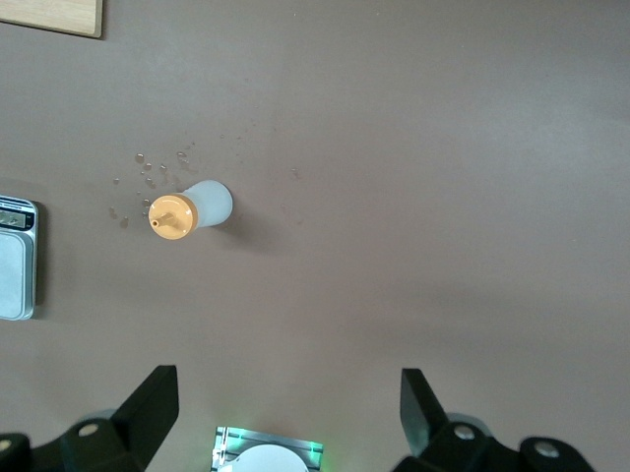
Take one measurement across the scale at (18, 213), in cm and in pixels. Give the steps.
True span ≈ 19.5 cm
Edges: (19, 199), (19, 319)
Apparent span = 319 - 199 = 120 px
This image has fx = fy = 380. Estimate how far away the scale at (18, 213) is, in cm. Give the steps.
Distance = focal length · true span / apparent span = 380 · 19.5 / 120 = 61.8 cm
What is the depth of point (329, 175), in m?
0.590
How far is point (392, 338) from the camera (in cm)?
64.1
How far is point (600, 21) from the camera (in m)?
0.536
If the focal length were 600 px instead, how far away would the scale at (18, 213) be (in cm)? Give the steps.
Distance = focal length · true span / apparent span = 600 · 19.5 / 120 = 97.5 cm
